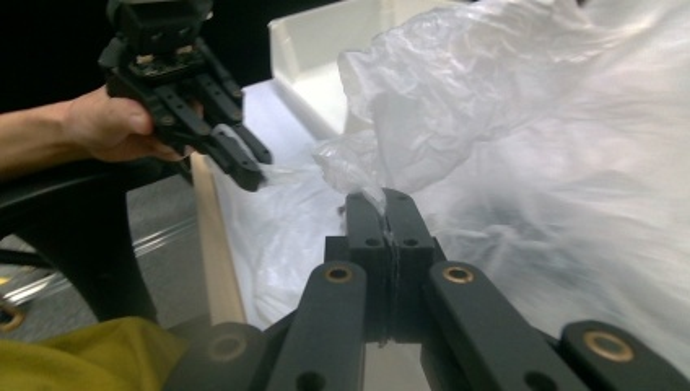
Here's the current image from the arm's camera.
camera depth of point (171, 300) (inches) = 44
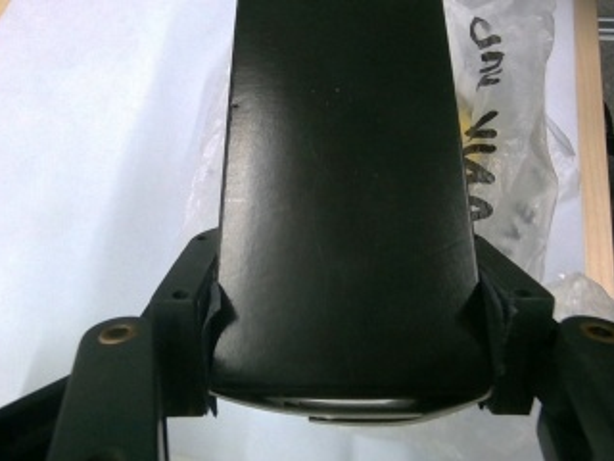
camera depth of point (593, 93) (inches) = 12
